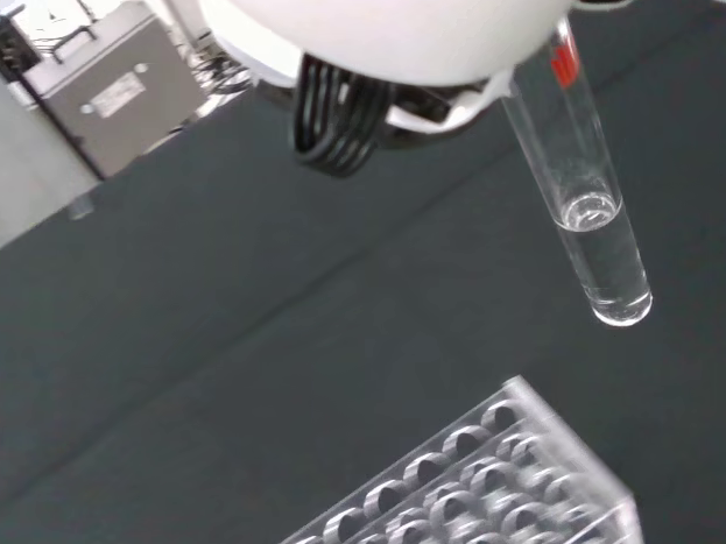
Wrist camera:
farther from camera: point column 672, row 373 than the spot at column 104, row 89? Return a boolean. false
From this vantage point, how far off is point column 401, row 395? 18.4 inches, roughly.
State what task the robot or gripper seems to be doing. Moving a test tube to or from a rack
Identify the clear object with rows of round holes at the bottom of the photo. It is a clear plastic test tube rack.
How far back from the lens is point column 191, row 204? About 27.3 inches from the camera.
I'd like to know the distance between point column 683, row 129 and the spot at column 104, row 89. That's roughly 73.9 inches.
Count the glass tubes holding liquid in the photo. One glass tube
